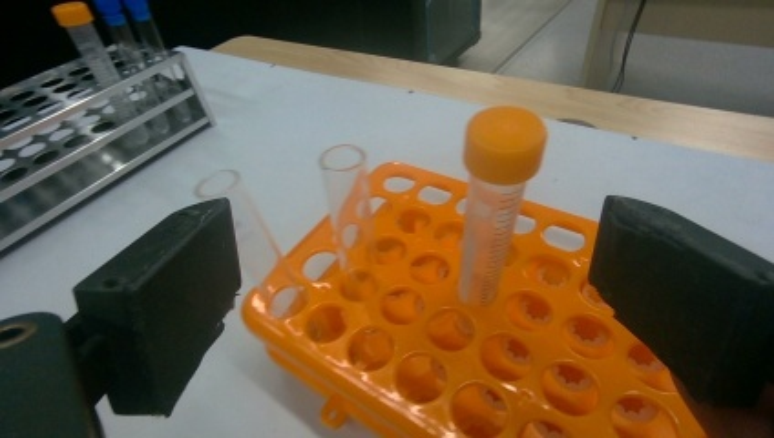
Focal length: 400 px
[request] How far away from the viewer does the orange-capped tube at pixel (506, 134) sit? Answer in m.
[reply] 0.101 m, roughly.
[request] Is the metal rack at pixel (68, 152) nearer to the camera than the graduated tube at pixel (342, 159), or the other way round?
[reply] The graduated tube is the nearer one.
